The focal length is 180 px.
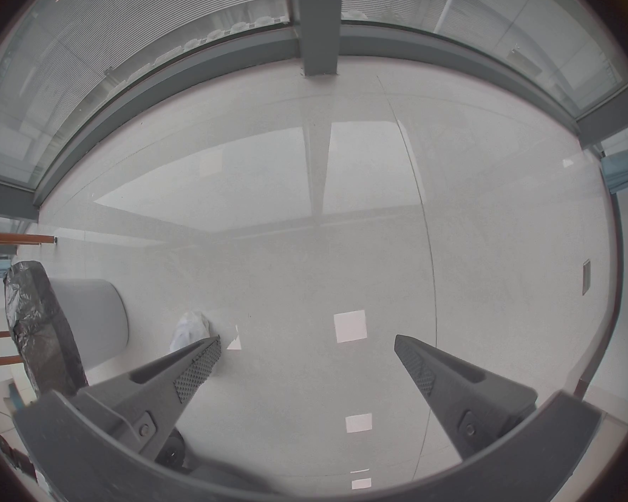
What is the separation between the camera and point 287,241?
9.95 inches

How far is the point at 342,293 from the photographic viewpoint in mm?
245

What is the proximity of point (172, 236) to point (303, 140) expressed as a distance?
0.266 metres

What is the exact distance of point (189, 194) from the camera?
0.261 metres

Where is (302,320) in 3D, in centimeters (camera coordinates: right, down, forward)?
(-1.6, 9.6, 24.3)

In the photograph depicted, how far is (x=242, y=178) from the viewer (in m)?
0.260

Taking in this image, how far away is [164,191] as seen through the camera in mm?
263

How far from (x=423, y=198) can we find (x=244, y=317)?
321 millimetres

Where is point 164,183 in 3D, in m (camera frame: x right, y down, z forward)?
(-0.271, -0.123, 0.264)

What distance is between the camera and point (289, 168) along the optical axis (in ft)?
0.850

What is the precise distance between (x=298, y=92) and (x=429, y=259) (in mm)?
361

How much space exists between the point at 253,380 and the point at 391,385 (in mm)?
209

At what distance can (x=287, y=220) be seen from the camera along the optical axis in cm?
25.4

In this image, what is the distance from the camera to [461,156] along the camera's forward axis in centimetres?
25.4

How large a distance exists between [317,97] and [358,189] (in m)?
0.195

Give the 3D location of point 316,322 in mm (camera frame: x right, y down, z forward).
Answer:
(4, 98, 242)

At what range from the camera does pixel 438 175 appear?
0.253 meters

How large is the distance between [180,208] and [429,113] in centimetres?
48.1
